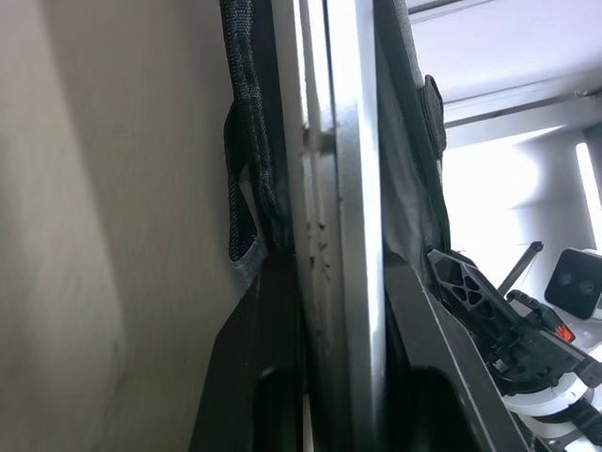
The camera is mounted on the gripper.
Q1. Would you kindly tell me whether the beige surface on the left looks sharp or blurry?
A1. Rather soft and blurry

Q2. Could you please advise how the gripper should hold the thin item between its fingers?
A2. Gently but firmly, without bending it

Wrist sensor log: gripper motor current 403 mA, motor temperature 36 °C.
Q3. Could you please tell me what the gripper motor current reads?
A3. The gripper motor current reads 403 mA.

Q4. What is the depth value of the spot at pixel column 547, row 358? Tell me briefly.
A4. Roughly 20.5 cm from the viewpoint.

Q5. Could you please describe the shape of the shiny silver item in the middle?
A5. Long, thin and straight-edged

